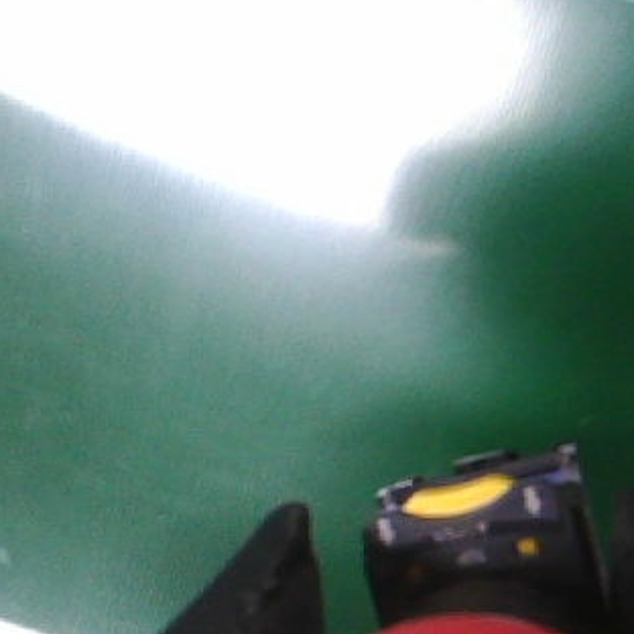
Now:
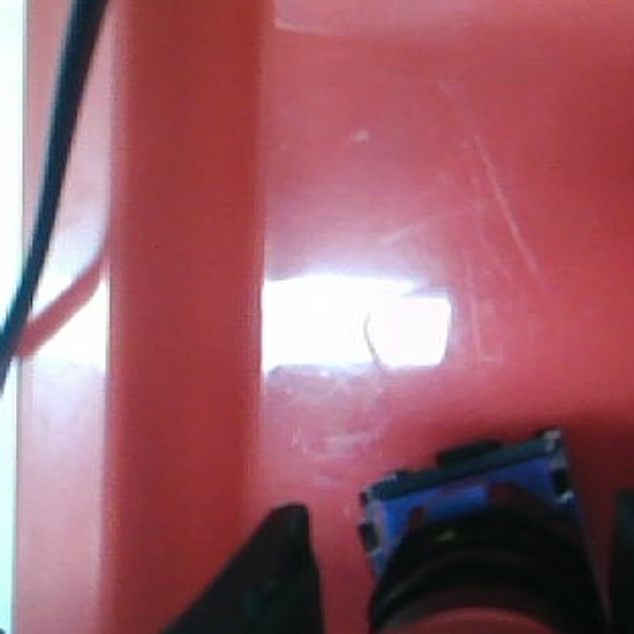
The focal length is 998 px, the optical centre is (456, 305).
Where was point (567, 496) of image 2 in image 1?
moved
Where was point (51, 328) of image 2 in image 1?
out of view
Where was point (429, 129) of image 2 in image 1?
out of view
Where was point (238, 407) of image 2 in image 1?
out of view
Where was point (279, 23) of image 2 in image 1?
out of view
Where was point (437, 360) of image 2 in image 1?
out of view
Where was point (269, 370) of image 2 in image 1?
out of view
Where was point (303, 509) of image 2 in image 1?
on the gripper
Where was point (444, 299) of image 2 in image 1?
out of view
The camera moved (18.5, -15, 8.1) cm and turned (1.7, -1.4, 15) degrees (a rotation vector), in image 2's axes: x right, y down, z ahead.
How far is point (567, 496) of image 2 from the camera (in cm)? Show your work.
Match in image 1: it moved, so can't triangulate
Estimated depth ≈ 14.6 cm
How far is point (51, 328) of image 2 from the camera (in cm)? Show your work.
Match in image 1: out of view, so can't triangulate
Estimated depth ≈ 13.6 cm
